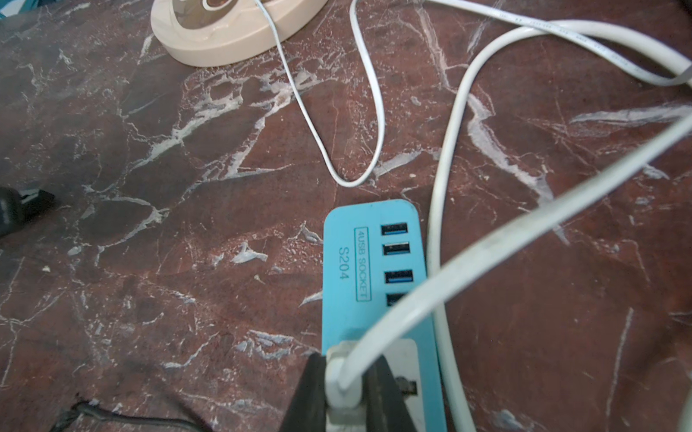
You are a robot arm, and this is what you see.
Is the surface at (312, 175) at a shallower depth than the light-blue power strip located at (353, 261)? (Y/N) N.
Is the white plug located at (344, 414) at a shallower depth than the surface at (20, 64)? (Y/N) Y.
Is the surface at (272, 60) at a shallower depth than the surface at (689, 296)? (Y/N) N.
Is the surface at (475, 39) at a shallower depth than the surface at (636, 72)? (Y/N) N.
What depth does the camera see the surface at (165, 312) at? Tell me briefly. 19.2cm, roughly.
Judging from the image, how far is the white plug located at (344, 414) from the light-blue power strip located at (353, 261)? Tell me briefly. Roughly 7.2cm in a straight line.
